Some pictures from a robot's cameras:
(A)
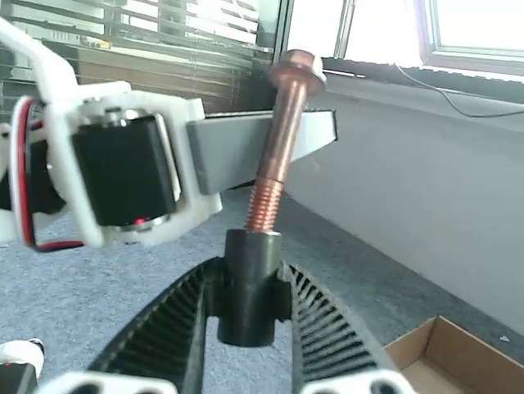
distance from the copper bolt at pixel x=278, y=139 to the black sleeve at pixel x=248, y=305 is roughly 5.6 cm
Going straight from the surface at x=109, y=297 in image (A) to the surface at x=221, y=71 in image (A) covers 52.2 cm.
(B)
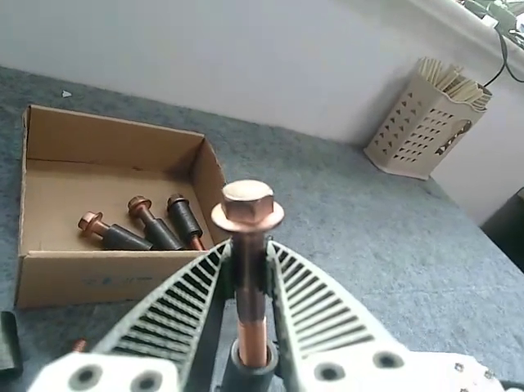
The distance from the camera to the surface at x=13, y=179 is 29.4 cm.
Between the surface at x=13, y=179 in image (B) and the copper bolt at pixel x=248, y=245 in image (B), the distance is 26.8 cm.
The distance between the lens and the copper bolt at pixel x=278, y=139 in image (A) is 12.7 cm.
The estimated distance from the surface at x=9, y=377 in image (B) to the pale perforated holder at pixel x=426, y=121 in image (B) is 59.9 cm.
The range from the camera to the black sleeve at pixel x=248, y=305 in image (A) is 10.9 cm.
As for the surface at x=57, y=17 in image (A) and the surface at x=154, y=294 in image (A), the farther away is the surface at x=57, y=17 in image (A).
